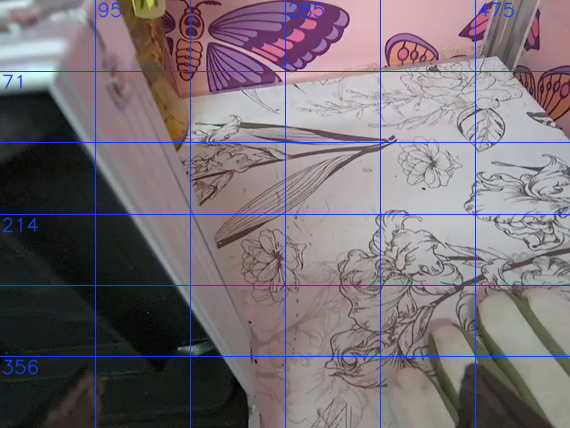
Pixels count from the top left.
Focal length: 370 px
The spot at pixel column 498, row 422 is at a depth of 85 millimetres.
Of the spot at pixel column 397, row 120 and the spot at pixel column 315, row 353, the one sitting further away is the spot at pixel column 397, row 120.
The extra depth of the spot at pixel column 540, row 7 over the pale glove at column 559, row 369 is 183 millimetres.
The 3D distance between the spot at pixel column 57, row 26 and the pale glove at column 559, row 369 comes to 295 millimetres.
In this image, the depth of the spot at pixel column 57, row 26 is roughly 64 millimetres.
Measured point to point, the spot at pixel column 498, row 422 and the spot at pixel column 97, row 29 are 114 millimetres apart.
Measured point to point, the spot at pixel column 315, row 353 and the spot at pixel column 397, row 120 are 254 millimetres apart.
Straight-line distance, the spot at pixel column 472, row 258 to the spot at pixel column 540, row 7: 322 millimetres.
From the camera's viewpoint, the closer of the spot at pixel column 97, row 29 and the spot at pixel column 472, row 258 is the spot at pixel column 97, row 29.
